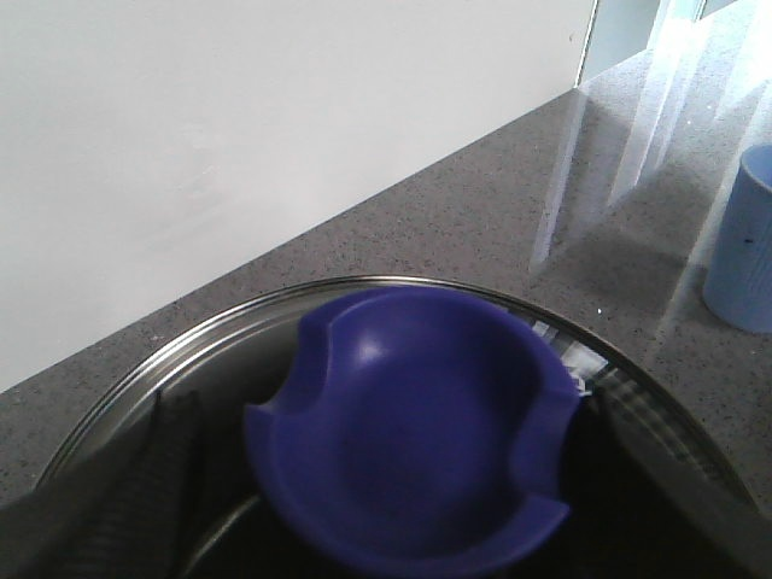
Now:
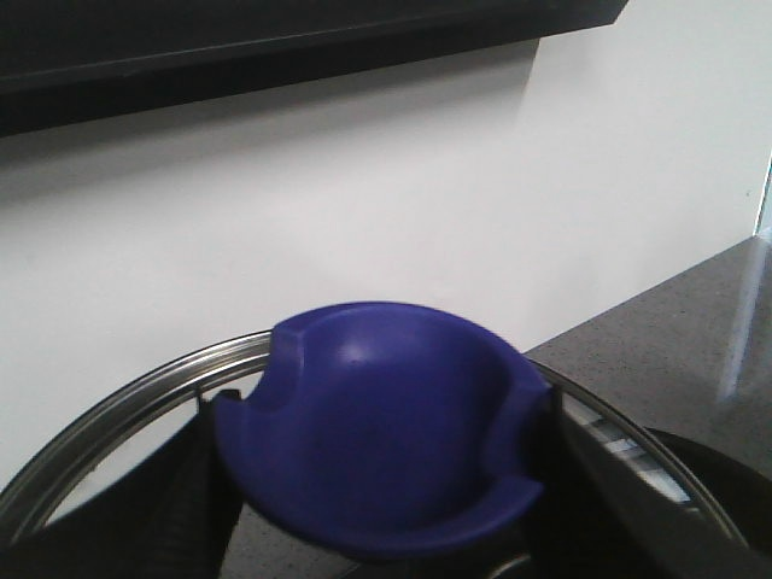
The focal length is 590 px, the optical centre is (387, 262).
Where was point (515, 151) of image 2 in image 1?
out of view
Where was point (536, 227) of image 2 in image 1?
[331, 58]
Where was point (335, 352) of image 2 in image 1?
moved
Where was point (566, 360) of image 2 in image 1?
[373, 226]
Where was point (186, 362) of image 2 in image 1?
moved
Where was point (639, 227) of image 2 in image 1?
[457, 70]
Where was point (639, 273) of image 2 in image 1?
[457, 126]
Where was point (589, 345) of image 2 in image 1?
[399, 209]
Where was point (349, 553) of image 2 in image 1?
on the gripper
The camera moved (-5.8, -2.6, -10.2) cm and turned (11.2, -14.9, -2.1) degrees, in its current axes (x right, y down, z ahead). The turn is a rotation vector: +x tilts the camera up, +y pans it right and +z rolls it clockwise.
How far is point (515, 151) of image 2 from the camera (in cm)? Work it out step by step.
Same point in image 1: out of view, so can't triangulate
Estimated depth: about 48.4 cm
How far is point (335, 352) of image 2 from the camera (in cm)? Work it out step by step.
Same point in image 1: it moved, so can't triangulate
Estimated depth: about 12.0 cm
